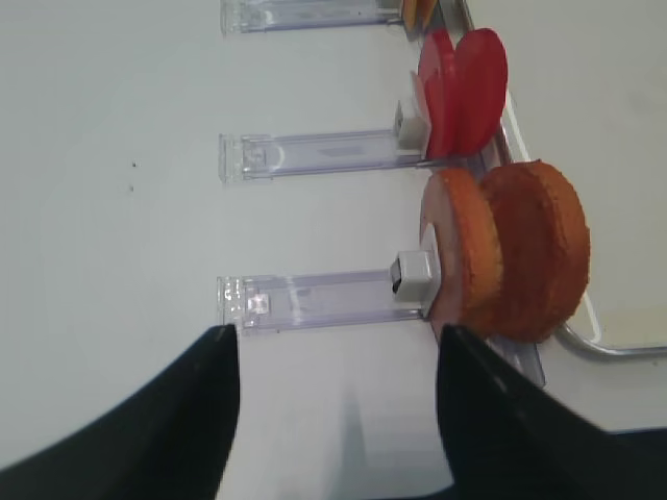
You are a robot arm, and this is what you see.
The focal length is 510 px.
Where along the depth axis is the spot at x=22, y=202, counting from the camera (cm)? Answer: approx. 35.2cm
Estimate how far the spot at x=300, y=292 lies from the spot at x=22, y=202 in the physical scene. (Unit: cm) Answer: approx. 20.3cm
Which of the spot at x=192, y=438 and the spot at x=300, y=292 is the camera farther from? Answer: the spot at x=300, y=292
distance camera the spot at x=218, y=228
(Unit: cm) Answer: approx. 34.2cm
